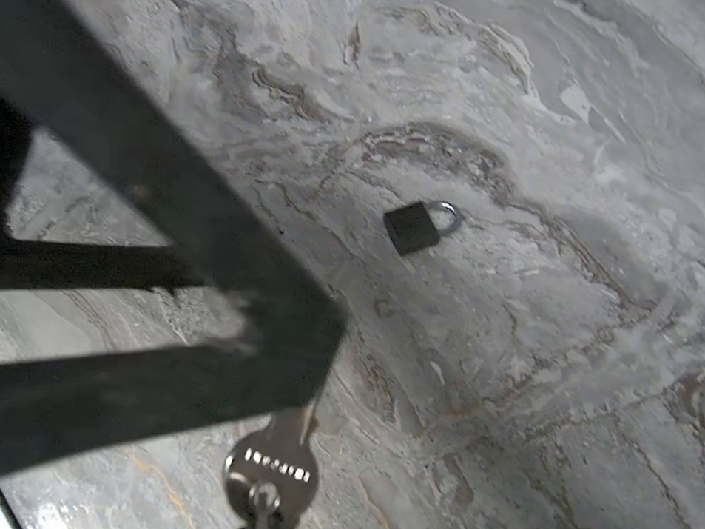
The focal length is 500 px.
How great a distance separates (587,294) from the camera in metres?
0.355

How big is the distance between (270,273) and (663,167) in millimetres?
421

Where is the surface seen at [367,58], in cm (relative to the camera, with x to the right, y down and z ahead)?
(0.8, -16.9, 44.8)

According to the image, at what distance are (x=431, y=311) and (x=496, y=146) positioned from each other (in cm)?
14.4

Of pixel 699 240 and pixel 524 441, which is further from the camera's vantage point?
pixel 699 240

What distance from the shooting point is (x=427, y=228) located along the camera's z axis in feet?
1.179

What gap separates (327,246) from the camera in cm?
35.9

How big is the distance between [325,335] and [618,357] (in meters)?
0.315

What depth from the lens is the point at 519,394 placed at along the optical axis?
320 millimetres

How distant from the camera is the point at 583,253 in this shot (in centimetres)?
37.0

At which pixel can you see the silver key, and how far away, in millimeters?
[272, 464], 91 millimeters

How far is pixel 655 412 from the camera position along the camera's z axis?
1.058ft

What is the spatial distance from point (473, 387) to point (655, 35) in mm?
343

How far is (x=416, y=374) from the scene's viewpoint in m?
0.321

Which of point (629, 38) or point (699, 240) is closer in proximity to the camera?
point (699, 240)

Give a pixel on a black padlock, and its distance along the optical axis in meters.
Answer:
(420, 229), 0.358 meters

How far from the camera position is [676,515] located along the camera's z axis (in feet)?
0.977

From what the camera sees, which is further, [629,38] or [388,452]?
[629,38]

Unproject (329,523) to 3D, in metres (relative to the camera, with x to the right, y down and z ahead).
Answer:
(-0.015, 0.135, 0.277)
